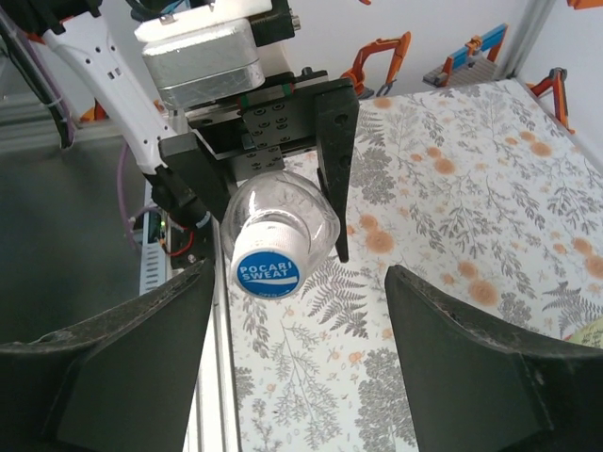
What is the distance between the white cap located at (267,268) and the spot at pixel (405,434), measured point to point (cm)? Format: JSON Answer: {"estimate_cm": 41.9}
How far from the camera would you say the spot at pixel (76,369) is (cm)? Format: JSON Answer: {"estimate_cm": 6.1}
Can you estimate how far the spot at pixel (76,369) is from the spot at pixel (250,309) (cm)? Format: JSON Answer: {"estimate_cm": 50.4}
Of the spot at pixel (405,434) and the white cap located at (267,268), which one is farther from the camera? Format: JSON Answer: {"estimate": "spot at pixel (405,434)"}
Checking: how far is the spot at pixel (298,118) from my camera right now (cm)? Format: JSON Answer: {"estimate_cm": 20.8}
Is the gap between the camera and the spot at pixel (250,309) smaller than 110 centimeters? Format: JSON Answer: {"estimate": true}
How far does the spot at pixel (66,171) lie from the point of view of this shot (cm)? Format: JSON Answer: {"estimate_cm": 72.8}
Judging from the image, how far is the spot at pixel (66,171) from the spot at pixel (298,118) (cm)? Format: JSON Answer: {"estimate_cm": 70.0}
